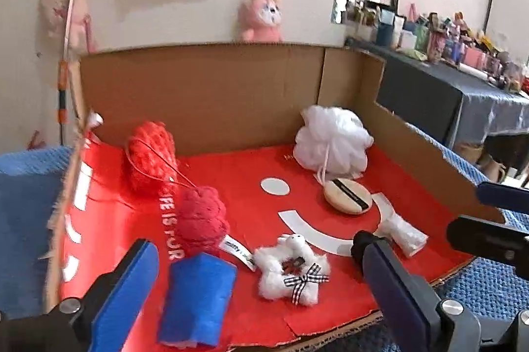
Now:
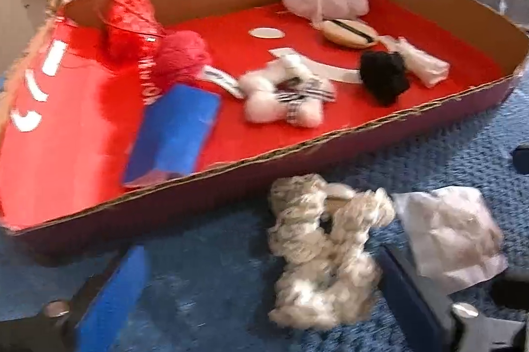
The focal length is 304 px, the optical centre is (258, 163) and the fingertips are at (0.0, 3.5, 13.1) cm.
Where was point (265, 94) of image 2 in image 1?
[275, 276]
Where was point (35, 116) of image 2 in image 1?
[74, 261]
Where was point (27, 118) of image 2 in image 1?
[69, 266]
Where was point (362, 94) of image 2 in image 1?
[352, 270]
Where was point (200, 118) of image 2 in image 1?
[223, 294]
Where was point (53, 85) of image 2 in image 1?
[83, 222]
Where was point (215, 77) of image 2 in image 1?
[233, 249]
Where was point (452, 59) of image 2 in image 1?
[432, 224]
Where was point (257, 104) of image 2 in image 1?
[269, 285]
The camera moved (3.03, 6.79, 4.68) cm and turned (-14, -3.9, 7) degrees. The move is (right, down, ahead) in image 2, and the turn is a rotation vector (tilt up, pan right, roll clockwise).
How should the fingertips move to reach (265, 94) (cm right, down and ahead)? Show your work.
In image 1: (275, 276)
Lens distortion: too large to triangulate
Estimated depth ≈ 17.7 cm
Right of the camera = (x - centre x) · depth / focal length = (265 - 258) · 17.7 / 304 = 0.4 cm
Down from the camera = (y - centre y) · depth / focal length = (94 - 163) · 17.7 / 304 = -4.0 cm
Offset = (right, down, depth) - fingertips = (0.4, -4.0, 17.7) - (0.0, 3.5, 13.1) = (0.4, -7.5, 4.6) cm
Between the fingers? no
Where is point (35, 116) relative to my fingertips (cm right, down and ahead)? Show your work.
In image 1: (74, 261)
Lens distortion: too large to triangulate
Estimated depth ≈ 15.2 cm
Right of the camera ≈ -14.1 cm
Down from the camera ≈ -2.9 cm
Offset = (right, down, depth) - fingertips = (-14.1, -2.9, 15.2) - (0.0, 3.5, 13.1) = (-14.1, -6.4, 2.1) cm
Between the fingers? no
